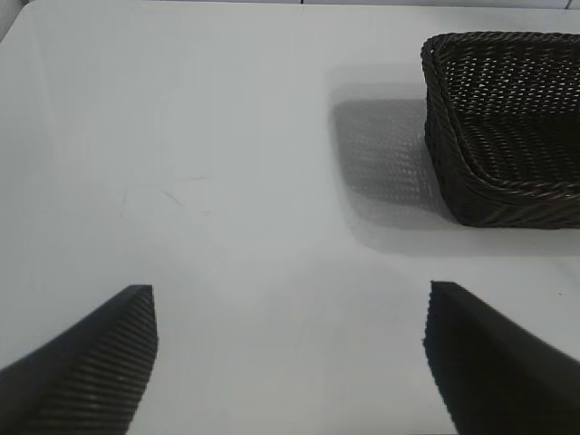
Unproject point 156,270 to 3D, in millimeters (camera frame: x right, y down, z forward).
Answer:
(-118, 55, 396)

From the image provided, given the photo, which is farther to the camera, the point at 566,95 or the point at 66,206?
the point at 566,95

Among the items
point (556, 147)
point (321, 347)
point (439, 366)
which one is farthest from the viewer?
point (556, 147)

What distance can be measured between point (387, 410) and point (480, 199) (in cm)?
18.2

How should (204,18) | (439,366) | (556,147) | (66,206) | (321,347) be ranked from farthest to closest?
(204,18) > (556,147) > (66,206) > (321,347) > (439,366)

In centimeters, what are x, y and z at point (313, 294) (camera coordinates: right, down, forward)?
(1.5, 7.4, 38.9)

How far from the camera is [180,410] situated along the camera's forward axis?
329 millimetres

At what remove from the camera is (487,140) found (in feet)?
1.643

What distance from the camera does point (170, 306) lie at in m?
0.377

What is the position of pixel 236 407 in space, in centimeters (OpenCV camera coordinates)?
(-4.2, 14.3, 33.3)

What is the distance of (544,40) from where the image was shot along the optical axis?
0.459m

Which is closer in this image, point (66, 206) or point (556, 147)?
point (66, 206)

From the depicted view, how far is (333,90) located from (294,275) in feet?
0.844

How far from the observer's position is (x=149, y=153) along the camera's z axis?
479 mm

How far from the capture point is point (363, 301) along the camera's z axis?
0.388 metres

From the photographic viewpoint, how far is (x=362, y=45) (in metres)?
0.615

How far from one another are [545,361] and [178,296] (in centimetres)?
33.3

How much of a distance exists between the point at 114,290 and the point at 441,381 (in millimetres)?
326

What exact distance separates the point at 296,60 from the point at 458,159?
0.290 meters

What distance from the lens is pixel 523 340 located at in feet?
0.299

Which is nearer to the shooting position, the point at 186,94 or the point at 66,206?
the point at 66,206

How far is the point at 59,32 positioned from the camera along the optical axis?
0.598 m

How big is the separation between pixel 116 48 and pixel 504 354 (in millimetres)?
603
